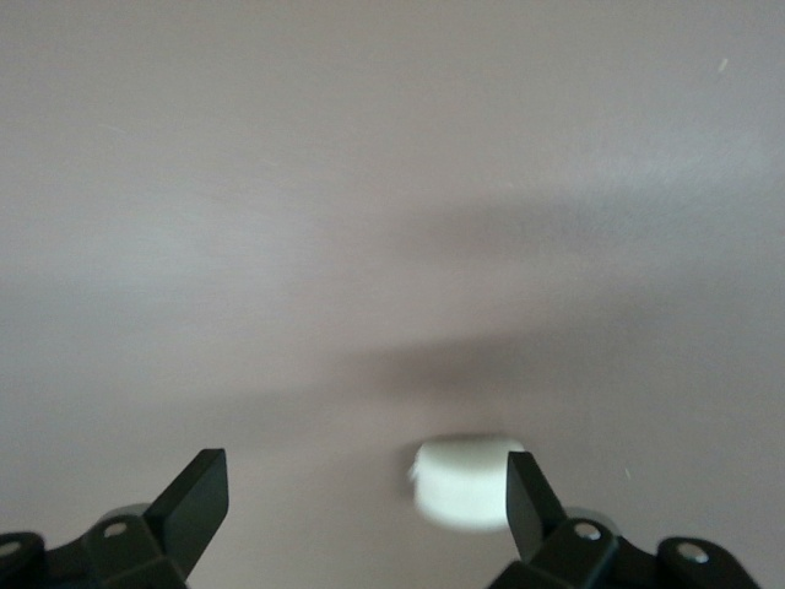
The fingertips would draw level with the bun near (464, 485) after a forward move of 9.9cm.
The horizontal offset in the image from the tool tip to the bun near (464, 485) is 4.8cm to the right.
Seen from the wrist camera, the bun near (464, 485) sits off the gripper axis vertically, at 5.1cm down.
